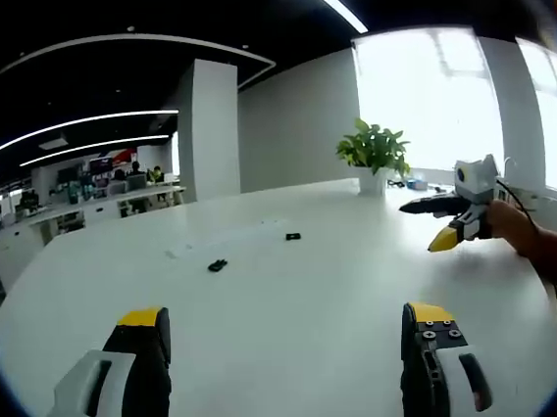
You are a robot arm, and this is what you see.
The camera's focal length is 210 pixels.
Out of the spot at 280,335 and the spot at 359,232, which is closer in?

The spot at 280,335.

How far into the scene is the spot at 404,126, counting from the camera, in m?

1.849 metres.

I need to know if the spot at 193,121 is closer than 0.8 metres to the camera.

No.

From this vantage point, how far off is the spot at 183,219, in m?

0.589 metres.

What's the distance from my viewpoint to the spot at 285,277, in m?

0.263 metres.

I'd like the distance from the camera to the spot at 374,208. Use m.

0.608 metres.

